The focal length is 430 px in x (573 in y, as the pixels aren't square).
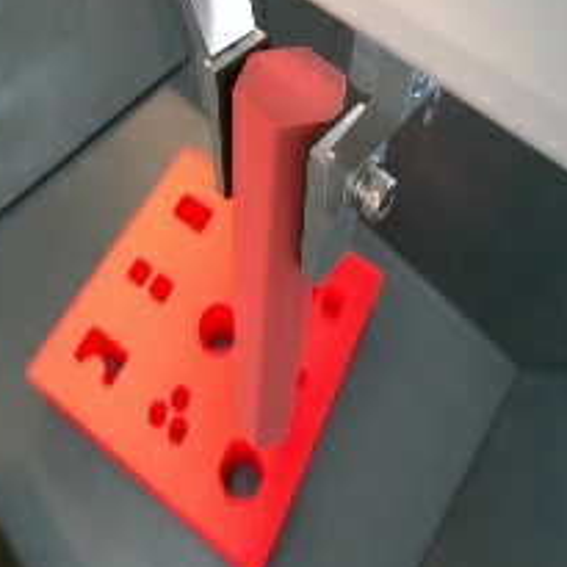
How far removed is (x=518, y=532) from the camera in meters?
0.333

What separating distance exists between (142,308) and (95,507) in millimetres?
135

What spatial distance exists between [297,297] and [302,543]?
0.840ft

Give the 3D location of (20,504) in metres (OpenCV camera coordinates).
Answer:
(-0.227, 0.144, 0.356)

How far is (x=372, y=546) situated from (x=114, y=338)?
0.259 m

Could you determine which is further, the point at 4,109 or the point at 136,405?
the point at 4,109

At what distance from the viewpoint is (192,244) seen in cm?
41.2

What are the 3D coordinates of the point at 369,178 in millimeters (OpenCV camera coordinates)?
(22, -20, 111)

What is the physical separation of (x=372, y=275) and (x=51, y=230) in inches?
13.67

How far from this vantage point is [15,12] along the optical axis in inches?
18.38

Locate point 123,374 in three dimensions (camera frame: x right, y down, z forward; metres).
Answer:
(-0.136, 0.058, 0.357)

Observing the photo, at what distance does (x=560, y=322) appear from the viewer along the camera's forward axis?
0.396 metres

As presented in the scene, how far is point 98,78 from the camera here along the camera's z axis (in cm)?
51.9

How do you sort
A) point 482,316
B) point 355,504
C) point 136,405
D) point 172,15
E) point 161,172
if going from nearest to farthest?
point 136,405, point 355,504, point 482,316, point 161,172, point 172,15

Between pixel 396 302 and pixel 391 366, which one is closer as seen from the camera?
pixel 391 366

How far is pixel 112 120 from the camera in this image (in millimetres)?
534

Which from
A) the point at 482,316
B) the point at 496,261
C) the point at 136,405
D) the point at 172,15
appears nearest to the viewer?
the point at 136,405

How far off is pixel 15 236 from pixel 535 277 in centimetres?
52.6

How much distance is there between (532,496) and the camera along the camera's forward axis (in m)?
0.346

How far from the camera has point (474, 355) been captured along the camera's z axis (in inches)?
17.52

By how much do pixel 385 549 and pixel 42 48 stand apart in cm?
53.4

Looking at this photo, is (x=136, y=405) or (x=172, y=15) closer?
(x=136, y=405)

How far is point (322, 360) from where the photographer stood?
376 mm
